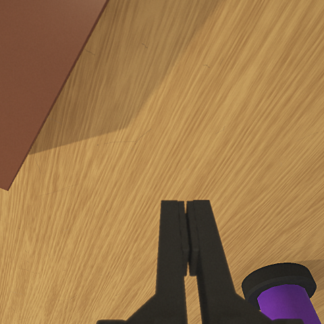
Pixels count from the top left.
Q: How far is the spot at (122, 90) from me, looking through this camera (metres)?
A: 0.19 metres
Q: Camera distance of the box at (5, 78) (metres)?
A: 0.14 metres
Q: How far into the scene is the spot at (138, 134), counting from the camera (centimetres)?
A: 21 centimetres
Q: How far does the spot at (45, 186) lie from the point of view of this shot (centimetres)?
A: 24 centimetres
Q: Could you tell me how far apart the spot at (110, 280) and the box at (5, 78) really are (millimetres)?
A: 283 millimetres
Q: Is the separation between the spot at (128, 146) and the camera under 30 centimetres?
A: Yes
